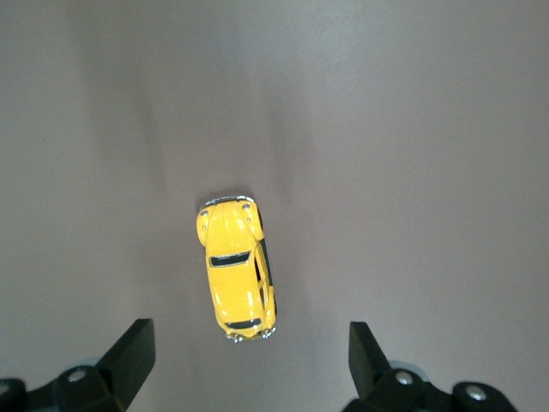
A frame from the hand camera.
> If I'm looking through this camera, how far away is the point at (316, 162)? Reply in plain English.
The photo places the point at (316, 162) at a depth of 250 millimetres.
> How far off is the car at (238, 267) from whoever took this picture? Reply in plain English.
Measured from the camera, the car at (238, 267) is 229 millimetres away.
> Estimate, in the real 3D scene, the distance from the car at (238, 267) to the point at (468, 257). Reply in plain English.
Between the car at (238, 267) and the point at (468, 257), the distance is 177 millimetres.
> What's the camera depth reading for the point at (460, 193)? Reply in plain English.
In this image, the depth of the point at (460, 193) is roughly 248 millimetres.
